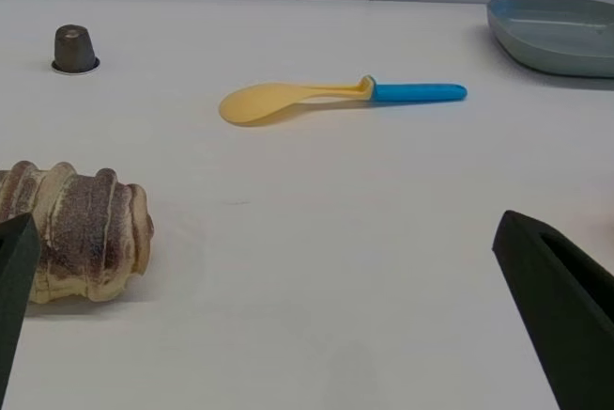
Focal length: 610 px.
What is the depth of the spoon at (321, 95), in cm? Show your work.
Real span ≈ 15.1 cm
Edge pixels: (218, 107), (432, 83)
Span in pixels = sqrt((432 - 218)^2 + (107 - 83)^2) = 215 px
Distance = focal length * real span / span in pixels = 610 * 15.1 / 215 = 42.8 cm
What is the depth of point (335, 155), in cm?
36.5
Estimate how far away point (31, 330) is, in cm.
25.3
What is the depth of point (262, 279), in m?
0.28
